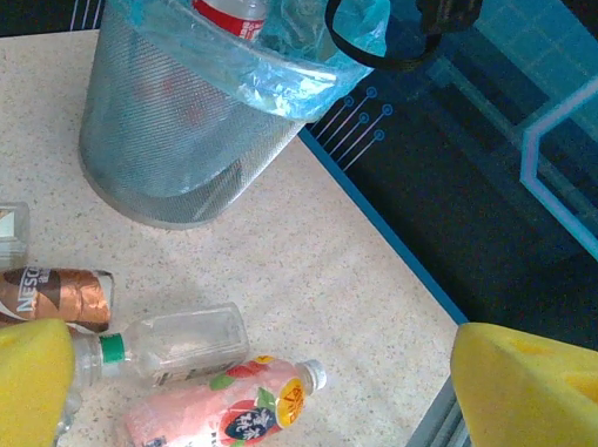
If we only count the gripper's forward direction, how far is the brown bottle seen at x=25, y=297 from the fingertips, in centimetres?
roughly 22.0 cm
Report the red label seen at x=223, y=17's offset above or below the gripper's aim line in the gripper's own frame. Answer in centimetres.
up by 2.6 cm
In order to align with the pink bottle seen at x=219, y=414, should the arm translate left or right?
left
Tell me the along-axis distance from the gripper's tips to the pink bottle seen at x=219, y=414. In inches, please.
roughly 7.3 in
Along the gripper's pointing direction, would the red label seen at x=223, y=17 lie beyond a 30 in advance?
no
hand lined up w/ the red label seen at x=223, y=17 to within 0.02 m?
no
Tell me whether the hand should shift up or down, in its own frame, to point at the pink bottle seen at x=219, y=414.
down
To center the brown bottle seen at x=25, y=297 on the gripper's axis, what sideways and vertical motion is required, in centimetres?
left by 19.5 cm and down by 18.6 cm
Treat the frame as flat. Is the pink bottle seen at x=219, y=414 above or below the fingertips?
below
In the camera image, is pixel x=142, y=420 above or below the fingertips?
below
